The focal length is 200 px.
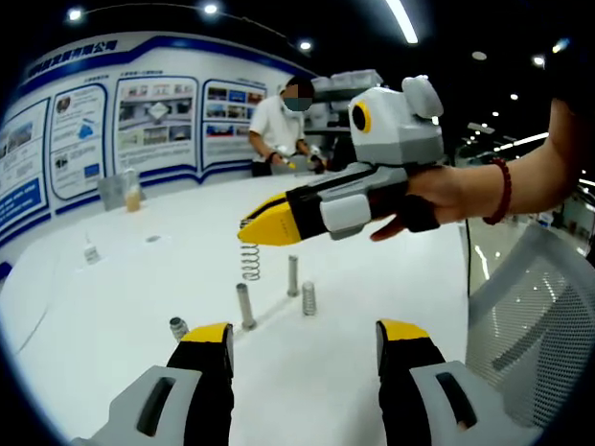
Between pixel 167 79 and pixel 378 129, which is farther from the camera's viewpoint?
pixel 167 79

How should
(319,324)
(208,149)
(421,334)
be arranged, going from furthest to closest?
(208,149), (319,324), (421,334)

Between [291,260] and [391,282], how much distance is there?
162 millimetres

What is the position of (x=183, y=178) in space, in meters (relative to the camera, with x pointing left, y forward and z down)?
(1.262, 1.964, -0.494)

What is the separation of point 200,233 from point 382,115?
44.6cm

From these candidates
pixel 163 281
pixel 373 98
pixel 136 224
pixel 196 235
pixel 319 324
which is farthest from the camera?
pixel 136 224

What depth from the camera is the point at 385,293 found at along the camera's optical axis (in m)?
0.258

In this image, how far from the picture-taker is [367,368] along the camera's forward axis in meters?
0.148

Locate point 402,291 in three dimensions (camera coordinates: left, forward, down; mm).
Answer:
(-155, 258, 99)

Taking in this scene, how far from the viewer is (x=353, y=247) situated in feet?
1.281

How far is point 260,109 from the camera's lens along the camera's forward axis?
4.537 ft

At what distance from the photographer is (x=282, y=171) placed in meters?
1.537

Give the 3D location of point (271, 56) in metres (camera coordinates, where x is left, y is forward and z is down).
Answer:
(0.394, 2.244, -2.472)

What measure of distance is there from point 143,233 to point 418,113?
1.988ft

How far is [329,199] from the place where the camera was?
0.129 metres

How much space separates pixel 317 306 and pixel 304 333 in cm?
4.7

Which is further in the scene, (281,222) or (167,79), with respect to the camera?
(167,79)

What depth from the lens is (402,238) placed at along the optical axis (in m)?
0.437

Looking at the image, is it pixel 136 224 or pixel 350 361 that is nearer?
pixel 350 361

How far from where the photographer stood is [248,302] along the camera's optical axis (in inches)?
7.44

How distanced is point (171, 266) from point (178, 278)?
48 millimetres

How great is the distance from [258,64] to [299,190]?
2.971 m

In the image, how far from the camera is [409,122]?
119 mm
